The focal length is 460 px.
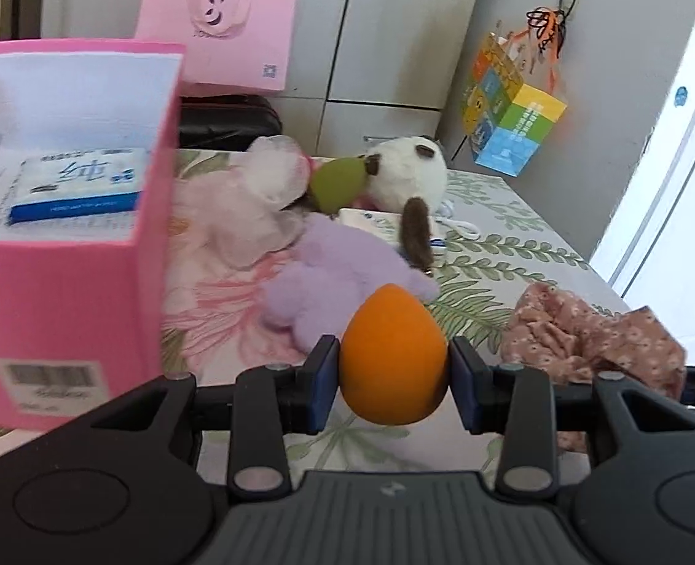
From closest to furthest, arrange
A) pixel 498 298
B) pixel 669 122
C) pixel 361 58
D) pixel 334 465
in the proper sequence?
pixel 334 465 → pixel 498 298 → pixel 669 122 → pixel 361 58

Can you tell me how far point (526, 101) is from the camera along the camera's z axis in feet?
2.43

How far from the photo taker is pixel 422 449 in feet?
0.72

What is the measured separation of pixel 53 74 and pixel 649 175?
839 millimetres

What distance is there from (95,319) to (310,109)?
3.385 feet

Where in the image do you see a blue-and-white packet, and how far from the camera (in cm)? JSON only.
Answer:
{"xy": [84, 186], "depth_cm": 29.4}

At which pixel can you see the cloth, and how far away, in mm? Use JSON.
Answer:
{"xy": [588, 346], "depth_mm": 203}

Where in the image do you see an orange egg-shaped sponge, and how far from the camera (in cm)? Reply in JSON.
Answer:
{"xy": [392, 352], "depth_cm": 12.9}

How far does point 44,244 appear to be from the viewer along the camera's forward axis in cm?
11.7

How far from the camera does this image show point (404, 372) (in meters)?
0.13

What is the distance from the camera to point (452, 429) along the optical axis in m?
0.23

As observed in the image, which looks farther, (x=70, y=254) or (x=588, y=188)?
(x=588, y=188)

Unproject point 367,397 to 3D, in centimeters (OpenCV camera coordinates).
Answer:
(0.6, 3.4, 13.1)

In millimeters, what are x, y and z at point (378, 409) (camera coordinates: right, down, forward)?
(9, 37, 132)

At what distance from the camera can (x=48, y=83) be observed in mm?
308

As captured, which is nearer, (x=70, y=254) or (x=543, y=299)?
(x=70, y=254)

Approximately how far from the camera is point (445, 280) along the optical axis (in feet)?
1.11

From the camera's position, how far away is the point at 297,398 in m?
0.10

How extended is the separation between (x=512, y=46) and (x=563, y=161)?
249 millimetres

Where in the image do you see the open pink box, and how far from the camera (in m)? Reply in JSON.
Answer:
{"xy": [35, 291], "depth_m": 0.124}

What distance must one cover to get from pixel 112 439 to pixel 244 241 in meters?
0.23
